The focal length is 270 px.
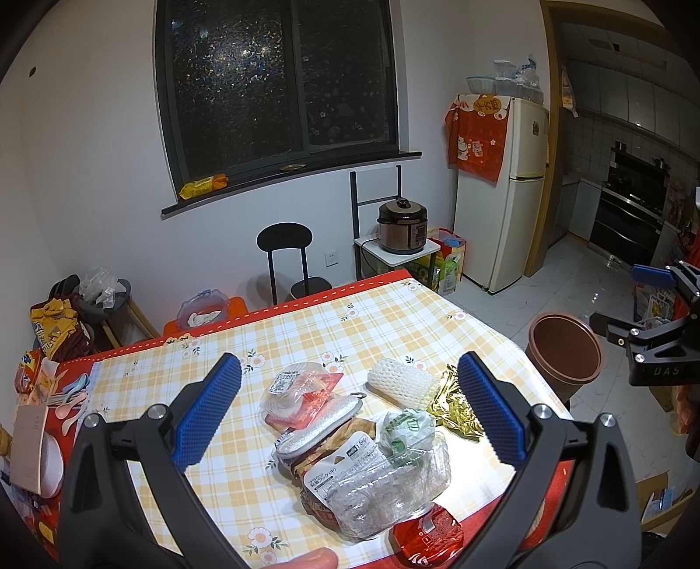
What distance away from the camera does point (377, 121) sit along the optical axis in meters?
1.550

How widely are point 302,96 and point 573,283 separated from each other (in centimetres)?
254.9

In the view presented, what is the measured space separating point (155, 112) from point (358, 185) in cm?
121.5

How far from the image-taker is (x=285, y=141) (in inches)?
51.91

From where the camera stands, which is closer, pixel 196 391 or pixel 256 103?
pixel 196 391

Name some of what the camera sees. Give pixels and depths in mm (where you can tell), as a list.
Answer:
- green-and-white bag (405, 427): 319 mm
- silver pouch (320, 423): 343 mm
- red wrapper (427, 534)
- clear plastic blister pack (385, 495)
- clear clamshell box (298, 388)

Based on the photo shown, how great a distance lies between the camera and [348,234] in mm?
1685

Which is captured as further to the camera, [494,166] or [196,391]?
[494,166]

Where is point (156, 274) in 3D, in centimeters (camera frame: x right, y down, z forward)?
(-101.3, -3.3, 114.4)

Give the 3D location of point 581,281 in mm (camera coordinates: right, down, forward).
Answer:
(2135, 6, 1811)

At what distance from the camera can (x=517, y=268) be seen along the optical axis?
1.809 meters

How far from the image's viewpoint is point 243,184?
47.03 inches

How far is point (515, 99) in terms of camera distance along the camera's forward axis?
1036mm

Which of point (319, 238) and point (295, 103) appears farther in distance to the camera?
point (319, 238)

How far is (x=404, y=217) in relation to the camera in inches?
53.34

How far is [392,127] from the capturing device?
5.234ft

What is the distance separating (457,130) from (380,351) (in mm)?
1646

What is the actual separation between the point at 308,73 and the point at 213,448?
5.489 ft
